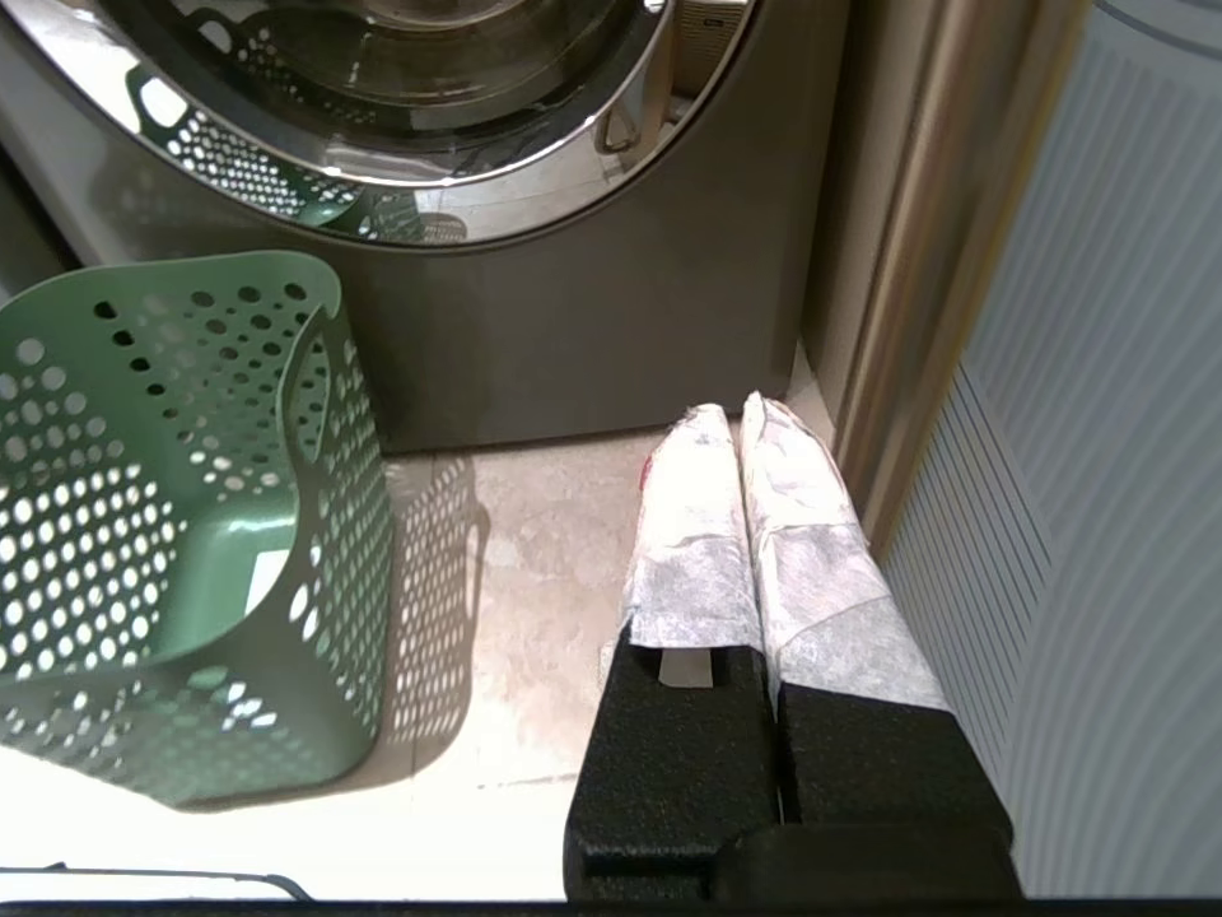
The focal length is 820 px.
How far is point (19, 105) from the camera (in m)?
0.614
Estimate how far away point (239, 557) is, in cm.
86.7
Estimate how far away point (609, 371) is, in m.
0.878
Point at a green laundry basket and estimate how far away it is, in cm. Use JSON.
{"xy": [168, 419], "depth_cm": 79.1}
